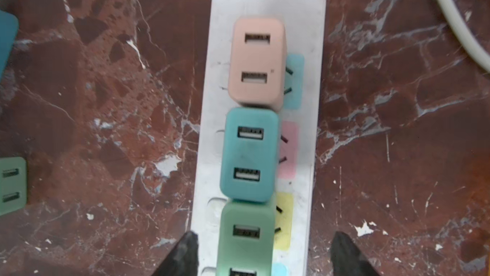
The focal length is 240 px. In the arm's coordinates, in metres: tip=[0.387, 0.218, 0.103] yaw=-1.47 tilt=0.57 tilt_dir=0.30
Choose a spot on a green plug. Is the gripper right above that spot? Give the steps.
Green plug: at (247, 220)
Spot straight below the gripper: (263, 224)
Offset right in the image: about -0.007 m
Offset up in the image: about 0.002 m
Image right, in the arm's axes = (cos(yaw), sin(yaw)) = (cos(-1.47), sin(-1.47)) = (0.101, -0.995)
Image up, in the arm's axes = (-sin(yaw), cos(yaw)) = (0.995, 0.101)
Move = offset right * image right + offset up * image up = -0.007 * (0.101, -0.995) + 0.002 * (0.995, 0.101) = (0.001, 0.007) m
Target = tip + move = (0.387, 0.218) + (0.001, 0.007) = (0.388, 0.225) m
Distance to move = sqrt(0.001^2 + 0.007^2) = 0.007 m
Lined up (within 0.02 m)? 0.007 < 0.02, so yes
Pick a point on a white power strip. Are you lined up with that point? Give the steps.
White power strip: at (293, 4)
Spot straight below the gripper: (263, 224)
Offset right in the image: about 0.016 m
Offset up in the image: about 0.118 m
Image right, in the arm's axes = (cos(yaw), sin(yaw)) = (cos(-1.47), sin(-1.47)) = (0.101, -0.995)
Image up, in the arm's axes = (-sin(yaw), cos(yaw)) = (0.995, 0.101)
Move = offset right * image right + offset up * image up = 0.016 * (0.101, -0.995) + 0.118 * (0.995, 0.101) = (0.119, -0.004) m
Target = tip + move = (0.387, 0.218) + (0.119, -0.004) = (0.506, 0.214) m
Distance to move = sqrt(0.119^2 + (-0.004)^2) = 0.119 m
Lined up (within 0.02 m)? 0.119 >= 0.02, so no
